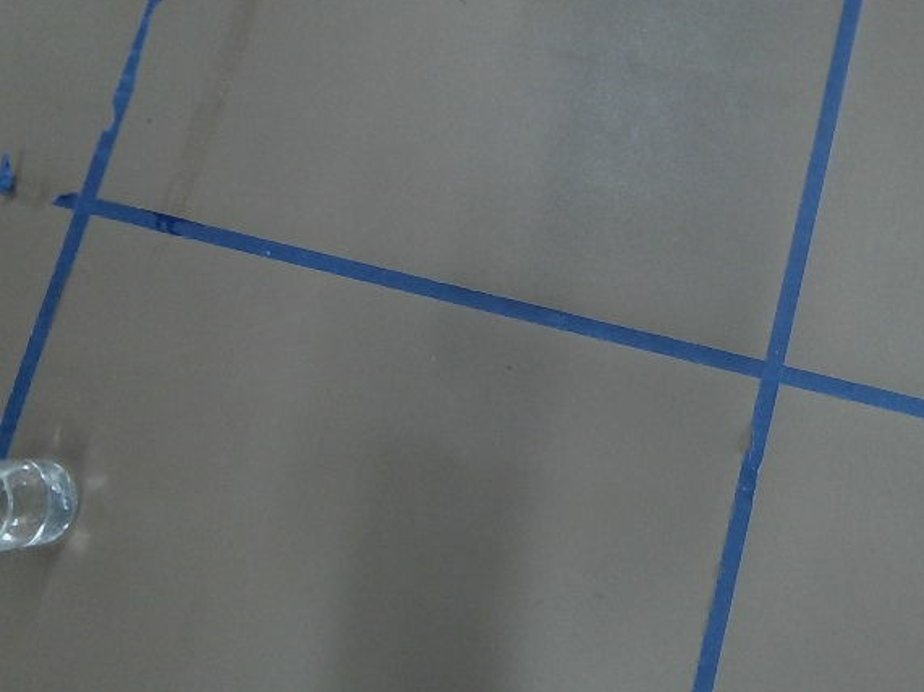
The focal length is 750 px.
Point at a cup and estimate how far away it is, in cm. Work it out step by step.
Location: (34, 506)
Edge pixels: (39, 459), (39, 547)
Span in pixels = 547 - 459 = 88 px
Actual span ≈ 4.6 cm
Distance = focal length * actual span / span in pixels = 750 * 4.6 / 88 = 39.2 cm
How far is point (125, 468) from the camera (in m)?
0.41
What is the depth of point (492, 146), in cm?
42.9
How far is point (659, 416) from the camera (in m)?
0.41
